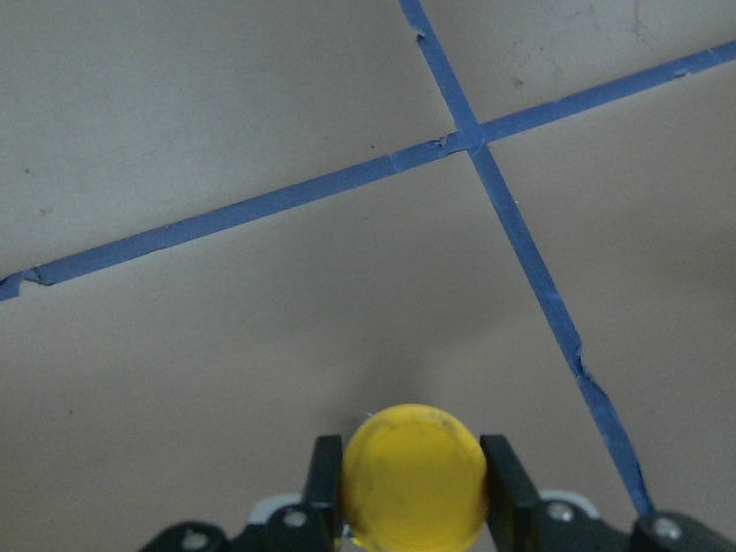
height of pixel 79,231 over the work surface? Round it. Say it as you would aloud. zero centimetres
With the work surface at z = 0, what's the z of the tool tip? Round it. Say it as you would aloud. five centimetres
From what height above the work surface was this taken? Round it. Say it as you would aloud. twenty-two centimetres
